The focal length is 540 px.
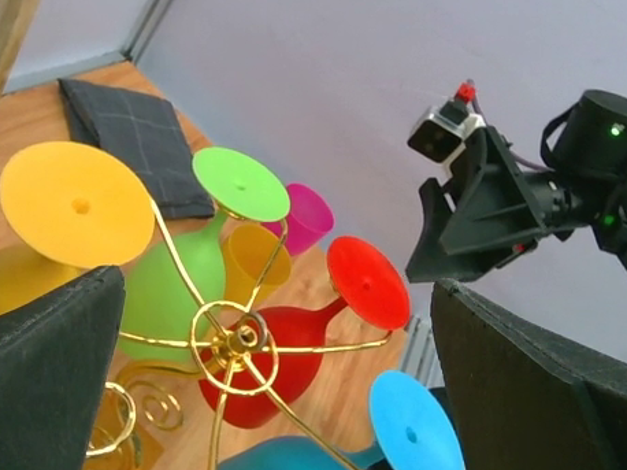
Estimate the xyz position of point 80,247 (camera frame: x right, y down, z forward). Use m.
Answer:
(-0.108, 0.006, 0.240)

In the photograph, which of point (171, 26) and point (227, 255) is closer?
point (227, 255)

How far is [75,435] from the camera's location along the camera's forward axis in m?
0.116

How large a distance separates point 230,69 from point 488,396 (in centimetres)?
90.7

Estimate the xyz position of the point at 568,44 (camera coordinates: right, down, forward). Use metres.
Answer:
(0.349, -0.261, 0.744)

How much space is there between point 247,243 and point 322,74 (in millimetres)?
392

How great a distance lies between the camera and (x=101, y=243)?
0.249 metres

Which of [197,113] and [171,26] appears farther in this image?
[197,113]

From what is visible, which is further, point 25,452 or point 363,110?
point 363,110

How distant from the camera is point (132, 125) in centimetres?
78.6

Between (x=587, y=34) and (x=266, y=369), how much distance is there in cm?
67.5

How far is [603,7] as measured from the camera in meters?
0.712

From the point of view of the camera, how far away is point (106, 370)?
135 millimetres

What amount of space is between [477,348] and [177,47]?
957 mm

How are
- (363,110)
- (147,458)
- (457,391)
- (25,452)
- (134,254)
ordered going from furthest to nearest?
(363,110) → (147,458) → (134,254) → (457,391) → (25,452)

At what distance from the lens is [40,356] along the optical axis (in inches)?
3.82

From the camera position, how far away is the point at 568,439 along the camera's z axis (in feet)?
0.268

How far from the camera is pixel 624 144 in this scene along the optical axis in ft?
1.436

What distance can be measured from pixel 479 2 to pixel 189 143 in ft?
1.641

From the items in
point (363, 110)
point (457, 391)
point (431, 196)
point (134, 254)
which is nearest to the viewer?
point (457, 391)

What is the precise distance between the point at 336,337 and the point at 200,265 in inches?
19.54

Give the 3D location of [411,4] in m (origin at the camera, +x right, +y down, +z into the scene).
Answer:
(0.145, -0.341, 0.790)

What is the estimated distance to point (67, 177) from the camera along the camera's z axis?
25.7cm
